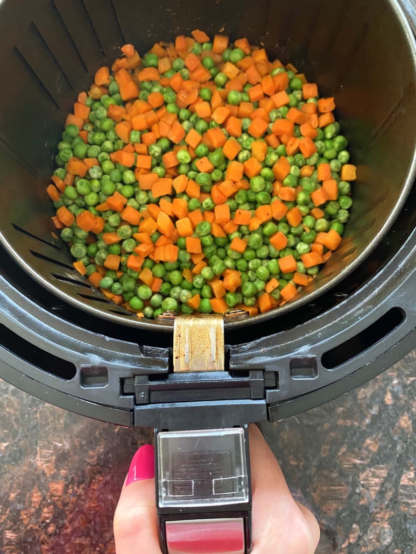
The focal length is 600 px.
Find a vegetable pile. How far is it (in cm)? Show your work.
Location: (200, 178)
Endpoints: (47, 189), (353, 171)
Apparent span = √((353 - 47)² + (189 - 171)²) = 307 px
Actual span ≈ 17.5 cm
Distance from the camera = focal length × actual span / apparent span = 600 × 17.5 / 307 = 34.2 cm
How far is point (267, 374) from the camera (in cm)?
22.1
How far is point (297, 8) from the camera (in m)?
0.318
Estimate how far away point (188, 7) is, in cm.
33.6
